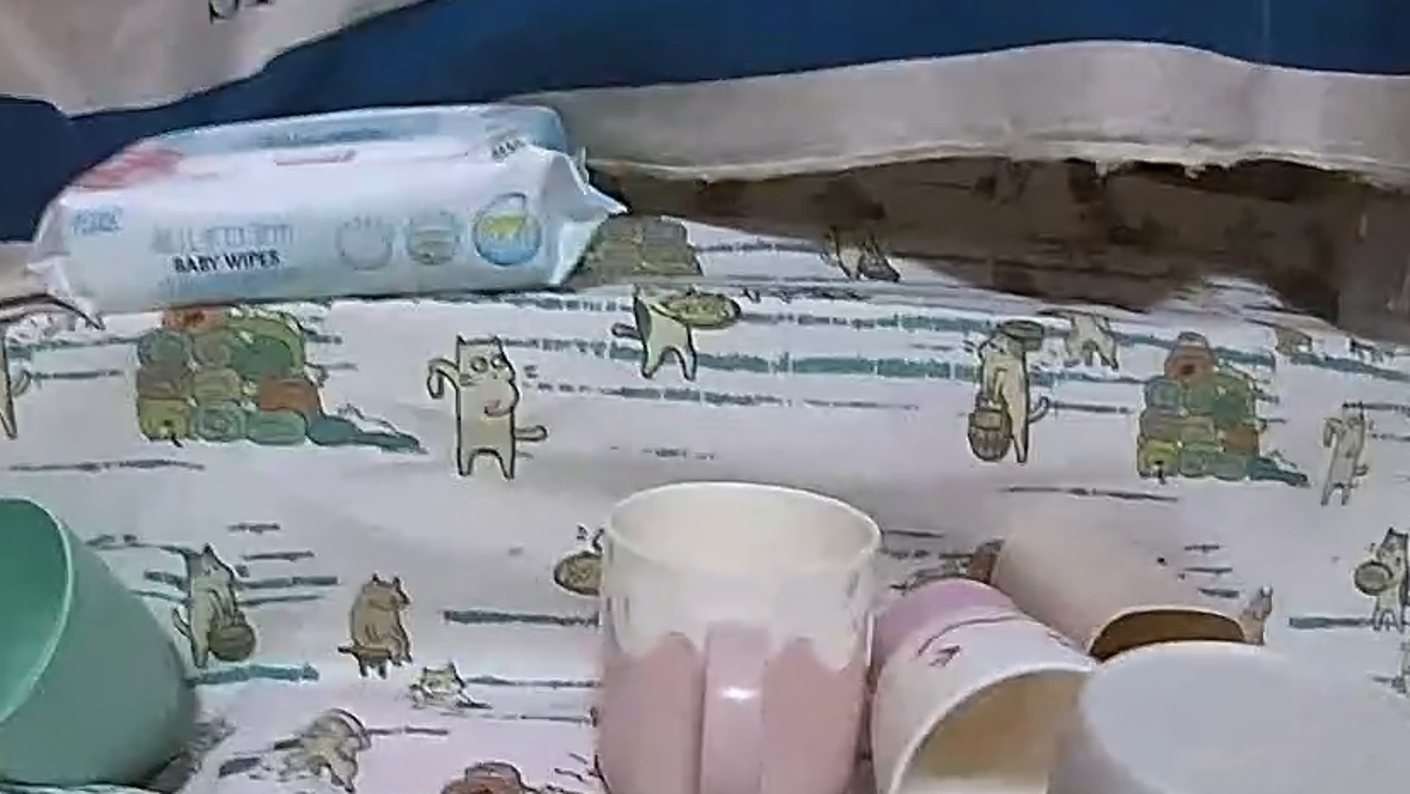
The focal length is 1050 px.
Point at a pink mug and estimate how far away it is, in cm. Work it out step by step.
Position in the image: (739, 596)
Opposite edges: (602, 653), (866, 672)
Size in pixels = sqrt((866 - 602)^2 + (672 - 653)^2) = 265 px
Physical size ≈ 7.6 cm
Depth = focal length * physical size / size in pixels = 1050 * 7.6 / 265 = 30.1 cm
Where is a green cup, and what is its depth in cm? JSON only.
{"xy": [11, 612], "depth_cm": 33.1}
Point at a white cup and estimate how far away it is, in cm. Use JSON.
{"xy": [1310, 789], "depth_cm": 12.9}
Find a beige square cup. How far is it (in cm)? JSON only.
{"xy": [1072, 566], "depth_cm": 36.1}
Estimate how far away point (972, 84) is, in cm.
38.3
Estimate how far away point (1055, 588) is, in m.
0.35
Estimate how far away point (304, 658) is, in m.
0.39
